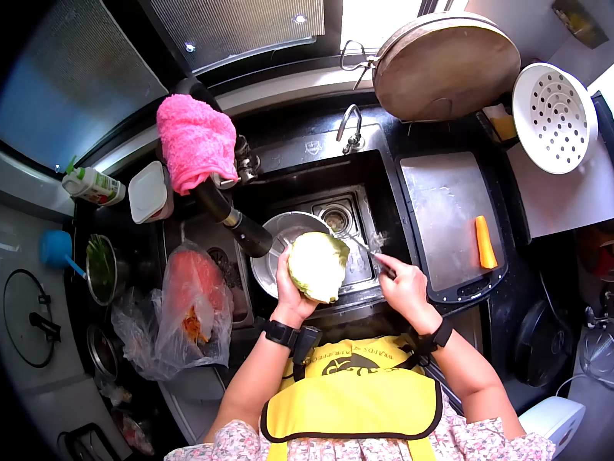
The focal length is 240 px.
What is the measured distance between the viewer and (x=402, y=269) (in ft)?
1.213

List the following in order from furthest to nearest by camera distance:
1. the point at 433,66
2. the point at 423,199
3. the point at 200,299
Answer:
1. the point at 423,199
2. the point at 200,299
3. the point at 433,66

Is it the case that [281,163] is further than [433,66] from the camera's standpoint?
Yes

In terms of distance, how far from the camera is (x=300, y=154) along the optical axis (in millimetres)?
555

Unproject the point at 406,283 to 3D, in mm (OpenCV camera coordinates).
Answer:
(163, 89, 360)

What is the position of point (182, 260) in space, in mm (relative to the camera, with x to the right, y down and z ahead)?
(-311, 74, 527)

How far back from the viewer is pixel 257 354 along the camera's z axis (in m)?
0.354

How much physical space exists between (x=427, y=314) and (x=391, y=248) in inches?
13.81

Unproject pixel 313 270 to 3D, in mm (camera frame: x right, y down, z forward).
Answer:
(11, 68, 401)

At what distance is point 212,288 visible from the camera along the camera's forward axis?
50.6 cm

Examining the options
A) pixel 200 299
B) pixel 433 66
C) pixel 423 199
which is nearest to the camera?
pixel 433 66

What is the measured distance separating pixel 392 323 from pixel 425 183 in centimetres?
33.8

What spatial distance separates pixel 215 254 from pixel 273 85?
1.584 feet

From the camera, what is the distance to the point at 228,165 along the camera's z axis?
0.820 ft

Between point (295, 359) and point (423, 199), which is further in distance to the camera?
point (423, 199)

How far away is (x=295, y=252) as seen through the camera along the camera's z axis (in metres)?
0.411

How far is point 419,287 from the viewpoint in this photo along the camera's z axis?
361 mm

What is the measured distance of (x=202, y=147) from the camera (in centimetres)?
19.7

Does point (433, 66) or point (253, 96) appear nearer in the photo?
point (433, 66)

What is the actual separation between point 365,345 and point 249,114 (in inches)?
23.01

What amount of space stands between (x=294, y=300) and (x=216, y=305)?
234 mm

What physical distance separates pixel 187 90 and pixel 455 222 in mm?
574

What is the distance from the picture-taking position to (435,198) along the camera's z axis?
49.3 cm
